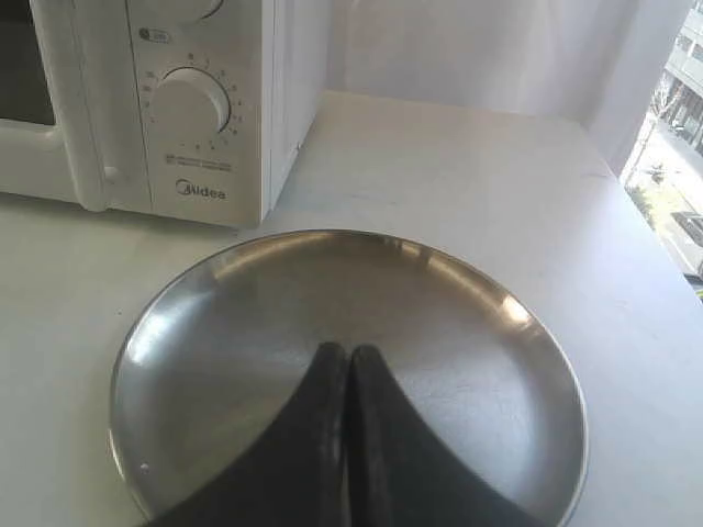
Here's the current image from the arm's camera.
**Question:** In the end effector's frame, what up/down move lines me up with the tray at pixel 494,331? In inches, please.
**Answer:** 4.1 inches down

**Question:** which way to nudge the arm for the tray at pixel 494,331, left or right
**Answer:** right

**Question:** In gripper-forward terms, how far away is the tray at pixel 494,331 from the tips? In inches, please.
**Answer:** 8.2 inches

